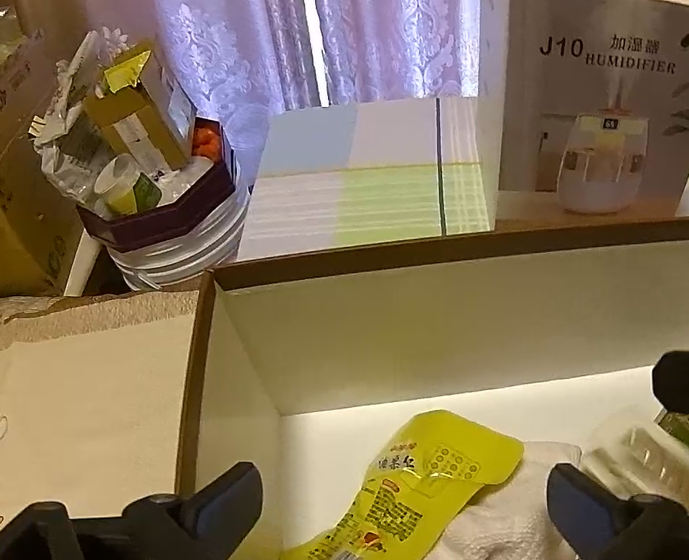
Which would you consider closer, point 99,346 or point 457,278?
point 457,278

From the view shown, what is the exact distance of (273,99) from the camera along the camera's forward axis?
4.507 feet

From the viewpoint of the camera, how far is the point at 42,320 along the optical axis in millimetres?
766

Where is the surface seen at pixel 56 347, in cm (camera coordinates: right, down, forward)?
(-43.7, 8.9, 72.2)

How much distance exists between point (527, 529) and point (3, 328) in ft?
2.887

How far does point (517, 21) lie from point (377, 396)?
20.5cm

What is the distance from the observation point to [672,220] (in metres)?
0.184

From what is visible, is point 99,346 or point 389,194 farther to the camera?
point 99,346

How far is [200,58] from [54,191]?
0.595 meters

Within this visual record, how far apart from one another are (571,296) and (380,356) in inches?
3.50

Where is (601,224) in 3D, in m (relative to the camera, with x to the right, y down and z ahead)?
(0.096, -0.023, 0.187)

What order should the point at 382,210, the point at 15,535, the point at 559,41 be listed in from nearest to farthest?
the point at 15,535, the point at 559,41, the point at 382,210

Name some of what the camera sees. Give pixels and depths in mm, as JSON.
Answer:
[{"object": "white cloth", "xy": [492, 554], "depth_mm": 173}, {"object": "open box", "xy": [492, 332], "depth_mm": 230}]

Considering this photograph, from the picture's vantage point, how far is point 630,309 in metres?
0.221

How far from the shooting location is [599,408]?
9.94 inches

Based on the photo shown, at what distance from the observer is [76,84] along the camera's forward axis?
76.9cm

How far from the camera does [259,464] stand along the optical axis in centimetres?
22.2

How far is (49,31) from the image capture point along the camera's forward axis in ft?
3.867
